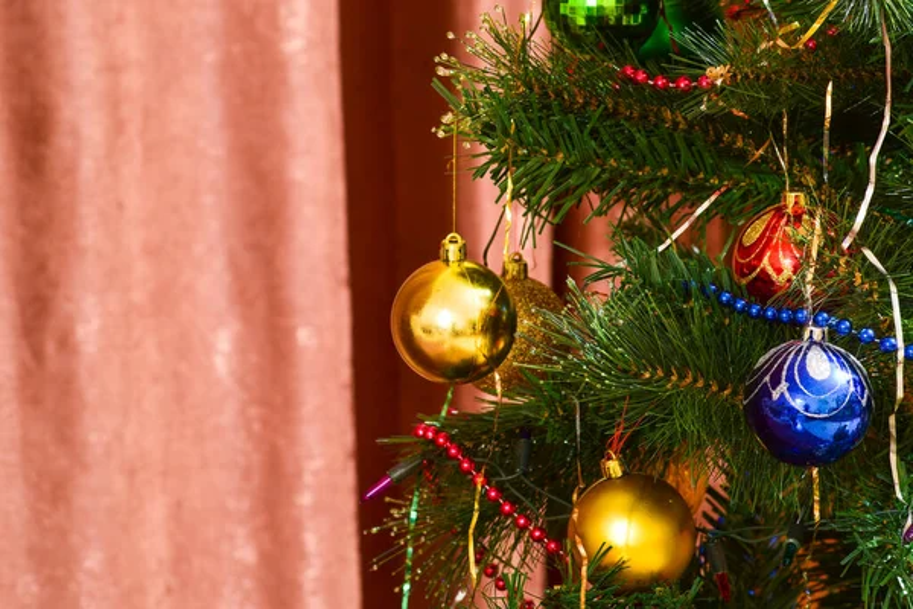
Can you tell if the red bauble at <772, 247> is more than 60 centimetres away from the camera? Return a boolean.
true
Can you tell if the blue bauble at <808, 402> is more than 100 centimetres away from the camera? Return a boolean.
false
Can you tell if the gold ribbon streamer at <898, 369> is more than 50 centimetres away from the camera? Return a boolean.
true
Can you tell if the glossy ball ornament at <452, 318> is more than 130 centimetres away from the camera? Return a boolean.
false
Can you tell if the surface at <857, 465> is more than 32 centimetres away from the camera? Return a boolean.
true
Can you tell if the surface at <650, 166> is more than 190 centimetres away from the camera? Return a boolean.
false
